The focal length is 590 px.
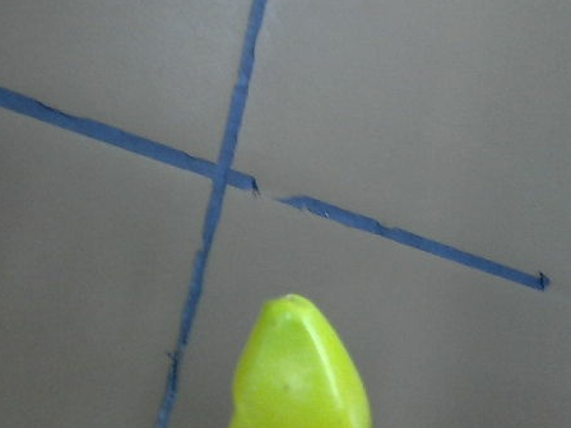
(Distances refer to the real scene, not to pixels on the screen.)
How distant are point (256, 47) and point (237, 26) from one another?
0.060ft

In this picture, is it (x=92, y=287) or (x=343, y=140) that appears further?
(x=343, y=140)

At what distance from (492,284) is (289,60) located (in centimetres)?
24.1

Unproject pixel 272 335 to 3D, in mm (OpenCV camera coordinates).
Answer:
(-4, 32, 159)

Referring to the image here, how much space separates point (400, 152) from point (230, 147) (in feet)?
0.45

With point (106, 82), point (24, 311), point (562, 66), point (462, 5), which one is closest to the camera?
point (24, 311)

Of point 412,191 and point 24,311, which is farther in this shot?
point 412,191

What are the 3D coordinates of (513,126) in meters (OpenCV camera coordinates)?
(0.188, -0.072, 0.500)

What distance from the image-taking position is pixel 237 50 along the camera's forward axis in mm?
371

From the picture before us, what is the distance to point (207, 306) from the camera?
0.35 metres

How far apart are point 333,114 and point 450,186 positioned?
0.12 metres

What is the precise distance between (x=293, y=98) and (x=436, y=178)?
0.14 metres

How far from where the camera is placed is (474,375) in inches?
18.35

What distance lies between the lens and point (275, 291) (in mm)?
379

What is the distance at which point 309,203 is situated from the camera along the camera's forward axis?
39.4 centimetres

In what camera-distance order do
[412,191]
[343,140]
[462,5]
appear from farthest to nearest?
[462,5], [412,191], [343,140]

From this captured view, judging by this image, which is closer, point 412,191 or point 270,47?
point 270,47

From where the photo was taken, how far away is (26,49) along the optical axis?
0.30m

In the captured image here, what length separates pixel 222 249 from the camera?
0.36m

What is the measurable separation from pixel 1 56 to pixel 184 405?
21.8 cm

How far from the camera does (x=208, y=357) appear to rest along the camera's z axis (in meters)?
0.35

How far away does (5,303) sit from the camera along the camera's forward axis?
0.30 metres

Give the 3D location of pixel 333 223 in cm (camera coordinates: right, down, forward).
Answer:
(3.2, 0.6, 40.4)
